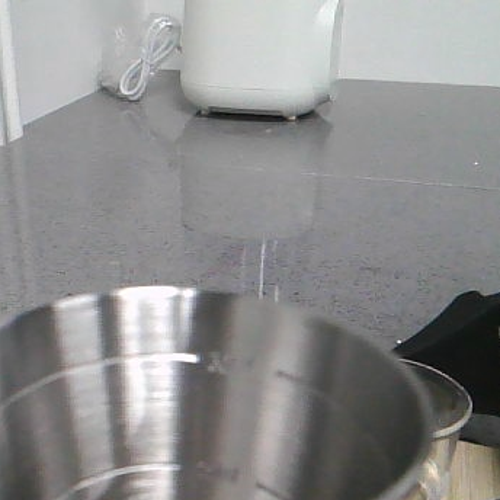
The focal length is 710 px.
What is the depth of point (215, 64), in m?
0.965
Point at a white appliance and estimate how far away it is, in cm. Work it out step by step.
Position in the image: (259, 57)
Edges: (182, 58), (336, 58)
Apparent span = 336 - 182 = 154 px
True span: about 20.8 cm
Depth = focal length * true span / apparent span = 710 * 20.8 / 154 = 95.9 cm
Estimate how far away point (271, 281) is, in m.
0.524
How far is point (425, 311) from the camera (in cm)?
48.2
